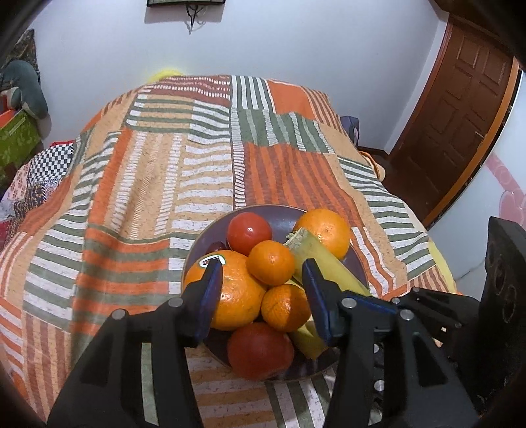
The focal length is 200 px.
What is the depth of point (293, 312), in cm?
12.6
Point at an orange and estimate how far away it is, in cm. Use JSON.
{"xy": [324, 223], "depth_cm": 19.8}
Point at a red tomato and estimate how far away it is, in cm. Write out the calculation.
Pixel: (249, 229)
Edges: (228, 245), (264, 219)
Span in the image = sqrt((264 - 228)^2 + (245 - 219)^2) = 44 px
Real span: about 4.4 cm
Depth = focal length * real span / span in the image = 200 * 4.4 / 44 = 20.0 cm
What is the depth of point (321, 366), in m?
0.14
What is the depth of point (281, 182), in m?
0.30
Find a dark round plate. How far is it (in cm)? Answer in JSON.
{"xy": [282, 217], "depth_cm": 24.0}
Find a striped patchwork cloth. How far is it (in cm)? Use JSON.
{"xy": [179, 152], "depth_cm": 28.7}
